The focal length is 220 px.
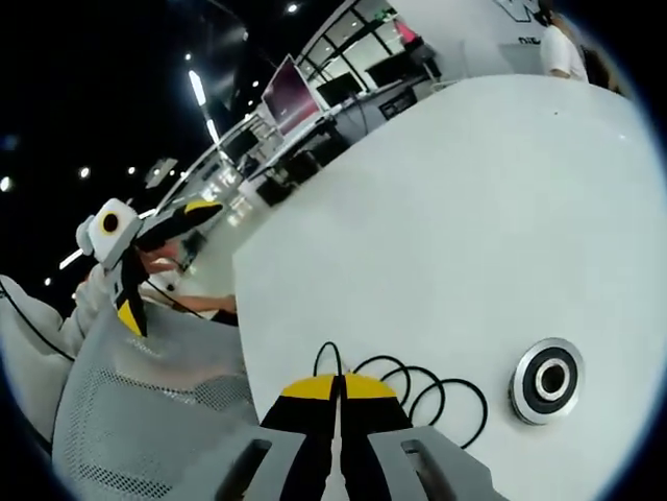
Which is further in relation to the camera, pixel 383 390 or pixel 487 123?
pixel 487 123

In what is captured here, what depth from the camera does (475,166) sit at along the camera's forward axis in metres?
0.197

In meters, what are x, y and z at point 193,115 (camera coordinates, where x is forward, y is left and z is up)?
(2.586, 2.523, 2.655)

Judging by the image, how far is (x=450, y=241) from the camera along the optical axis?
16.0cm

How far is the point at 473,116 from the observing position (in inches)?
11.17

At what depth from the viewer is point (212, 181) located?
13.233ft

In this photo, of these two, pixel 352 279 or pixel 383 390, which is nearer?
pixel 383 390

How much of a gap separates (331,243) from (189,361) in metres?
0.221

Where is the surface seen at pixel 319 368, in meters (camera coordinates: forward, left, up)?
(0.155, 0.013, -0.079)

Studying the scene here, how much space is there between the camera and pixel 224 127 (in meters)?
3.677

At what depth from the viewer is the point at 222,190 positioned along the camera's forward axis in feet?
13.820

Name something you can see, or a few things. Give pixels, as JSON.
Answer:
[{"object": "loose rings", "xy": [421, 395]}, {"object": "pinched ring", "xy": [328, 351]}, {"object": "metal wheel", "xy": [546, 380]}]

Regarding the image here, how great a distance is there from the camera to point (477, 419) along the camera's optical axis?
0.074 metres

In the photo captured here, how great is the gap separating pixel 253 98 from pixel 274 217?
4922 millimetres

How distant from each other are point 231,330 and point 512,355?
305 mm

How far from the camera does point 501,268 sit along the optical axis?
118 millimetres

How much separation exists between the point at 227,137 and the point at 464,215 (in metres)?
5.333

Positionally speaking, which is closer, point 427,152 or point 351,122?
point 427,152
